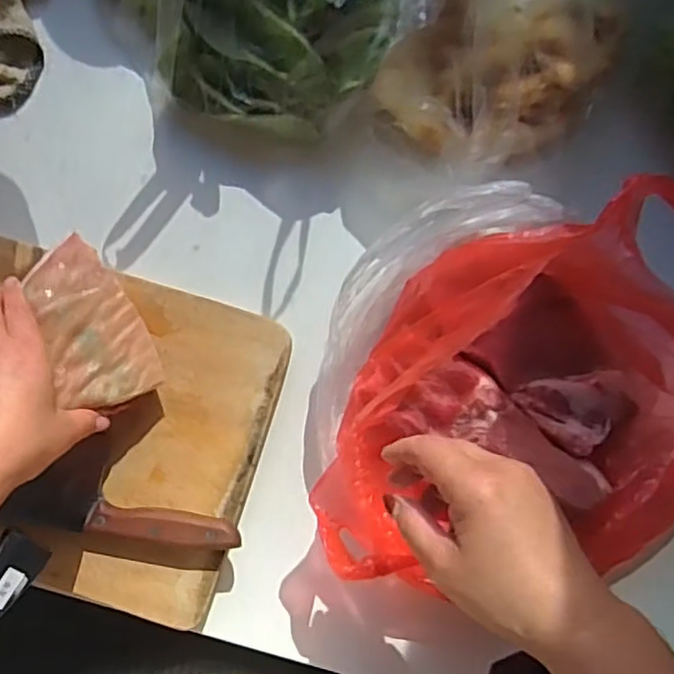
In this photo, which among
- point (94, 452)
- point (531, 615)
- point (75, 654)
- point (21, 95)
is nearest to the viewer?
point (531, 615)

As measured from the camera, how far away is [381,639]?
513mm

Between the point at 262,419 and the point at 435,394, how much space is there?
0.127 m

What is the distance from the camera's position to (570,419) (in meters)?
0.501

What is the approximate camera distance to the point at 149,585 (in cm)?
47.7

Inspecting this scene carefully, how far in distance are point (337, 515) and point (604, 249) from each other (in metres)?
0.236

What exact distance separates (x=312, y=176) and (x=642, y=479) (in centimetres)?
32.2

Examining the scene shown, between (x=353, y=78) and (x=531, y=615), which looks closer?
(x=531, y=615)

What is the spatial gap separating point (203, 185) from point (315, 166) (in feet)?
0.285

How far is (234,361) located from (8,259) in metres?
0.191

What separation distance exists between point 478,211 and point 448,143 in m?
0.073

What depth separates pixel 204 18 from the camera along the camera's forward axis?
1.624ft

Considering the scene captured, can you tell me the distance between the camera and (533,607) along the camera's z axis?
0.982 ft

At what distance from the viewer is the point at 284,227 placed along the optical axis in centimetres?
54.0

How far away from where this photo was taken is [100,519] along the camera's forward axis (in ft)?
1.526

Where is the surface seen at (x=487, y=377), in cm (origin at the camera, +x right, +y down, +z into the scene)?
(9.9, 3.3, 48.5)

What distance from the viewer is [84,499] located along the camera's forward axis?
1.559 ft

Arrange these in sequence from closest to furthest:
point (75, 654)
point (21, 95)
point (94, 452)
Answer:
1. point (94, 452)
2. point (21, 95)
3. point (75, 654)

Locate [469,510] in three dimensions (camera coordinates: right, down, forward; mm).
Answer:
(61, 85, 320)

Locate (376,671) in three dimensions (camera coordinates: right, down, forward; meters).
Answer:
(0.033, 0.275, 0.511)

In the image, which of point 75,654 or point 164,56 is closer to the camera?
point 164,56

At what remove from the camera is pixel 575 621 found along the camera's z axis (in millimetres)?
296
